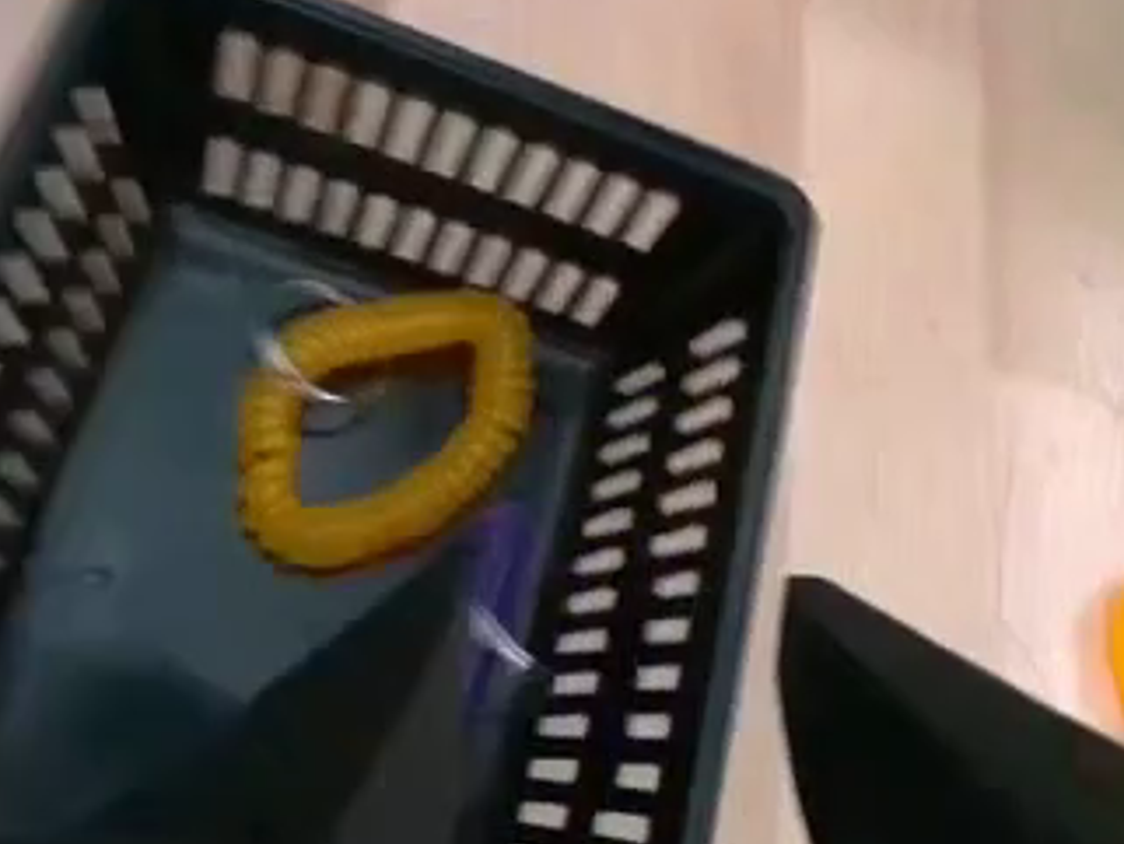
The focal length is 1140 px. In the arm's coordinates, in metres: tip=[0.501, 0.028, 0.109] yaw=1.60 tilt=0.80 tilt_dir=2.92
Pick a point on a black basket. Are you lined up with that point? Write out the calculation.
Black basket: at (260, 141)
Spot straight below the gripper: (437, 751)
Gap right in the picture ≈ -0.038 m
Gap up in the picture ≈ 0.088 m
Picture right, in the arm's axes = (cos(yaw), sin(yaw)) = (cos(1.60), sin(1.60)) = (-0.029, 1.000)
Picture up, in the arm's axes = (-sin(yaw), cos(yaw)) = (-1.000, -0.029)
Move = gap right × picture right + gap up × picture up = -0.038 × (-0.029, 1.000) + 0.088 × (-1.000, -0.029) = (-0.087, -0.041) m
New position = tip + move = (0.501, 0.028) + (-0.087, -0.041) = (0.414, -0.013) m
Length of the move = √((-0.087)² + (-0.041)²) = 0.096 m
Lined up (within 0.02 m)? 0.096 ≥ 0.02, so no
